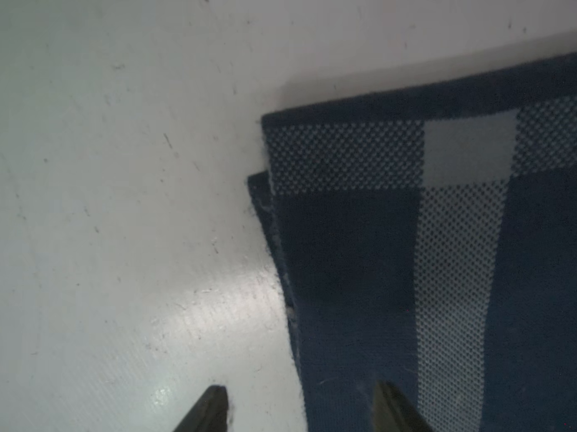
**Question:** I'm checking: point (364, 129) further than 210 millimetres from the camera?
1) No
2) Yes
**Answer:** 1)

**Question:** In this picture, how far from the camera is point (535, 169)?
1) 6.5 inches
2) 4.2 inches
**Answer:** 2)

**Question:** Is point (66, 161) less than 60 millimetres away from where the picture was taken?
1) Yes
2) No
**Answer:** 2)

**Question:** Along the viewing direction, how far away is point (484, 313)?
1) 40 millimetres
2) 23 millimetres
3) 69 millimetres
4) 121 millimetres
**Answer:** 4)

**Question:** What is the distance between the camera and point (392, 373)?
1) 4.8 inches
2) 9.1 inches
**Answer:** 1)

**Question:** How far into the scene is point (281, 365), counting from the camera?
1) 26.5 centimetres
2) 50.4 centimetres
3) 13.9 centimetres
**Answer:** 3)

